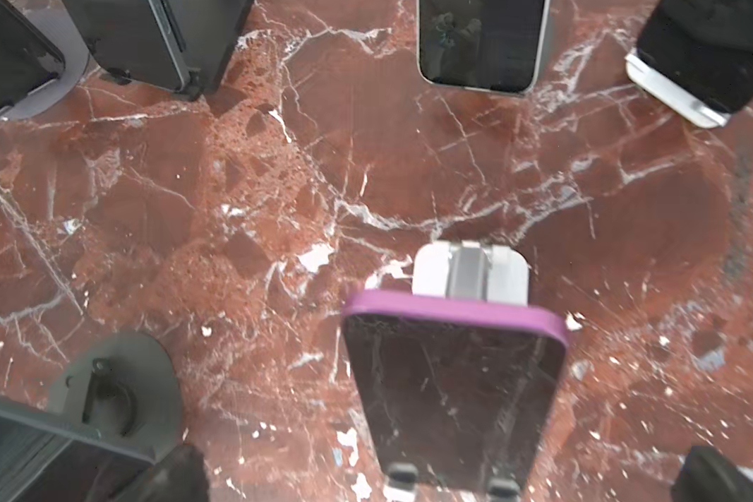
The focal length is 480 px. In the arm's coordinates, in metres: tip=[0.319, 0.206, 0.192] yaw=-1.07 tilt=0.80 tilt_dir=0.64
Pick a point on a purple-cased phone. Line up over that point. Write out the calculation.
Purple-cased phone: at (454, 398)
Where the gripper would land: (464, 418)
Offset right in the picture: about -0.002 m
Offset up in the picture: about 0.007 m
Picture right, in the arm's axes = (cos(yaw), sin(yaw)) = (cos(-1.07), sin(-1.07)) = (0.480, -0.877)
Picture up, in the arm's axes = (-sin(yaw), cos(yaw)) = (0.877, 0.480)
Move = offset right * picture right + offset up * picture up = -0.002 * (0.480, -0.877) + 0.007 * (0.877, 0.480) = (0.005, 0.005) m
Goal = tip + move = (0.319, 0.206) + (0.005, 0.005) = (0.324, 0.211) m
Length of the move = sqrt(0.005^2 + 0.005^2) = 0.007 m
Lined up before moving (within 0.02 m)? 0.007 < 0.02, so yes
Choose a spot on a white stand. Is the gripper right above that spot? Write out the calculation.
White stand: at (468, 270)
Where the gripper would land: (464, 418)
Offset right in the picture: about 0.000 m
Offset up in the picture: about 0.062 m
Picture right, in the arm's axes = (cos(yaw), sin(yaw)) = (cos(-1.07), sin(-1.07)) = (0.480, -0.877)
Picture up, in the arm's axes = (-sin(yaw), cos(yaw)) = (0.877, 0.480)
Move = offset right * picture right + offset up * picture up = 0.000 * (0.480, -0.877) + 0.062 * (0.877, 0.480) = (0.054, 0.030) m
Goal = tip + move = (0.319, 0.206) + (0.054, 0.030) = (0.373, 0.236) m
Length of the move = sqrt(0.054^2 + 0.030^2) = 0.062 m
Lined up (within 0.02 m)? 0.062 >= 0.02, so no
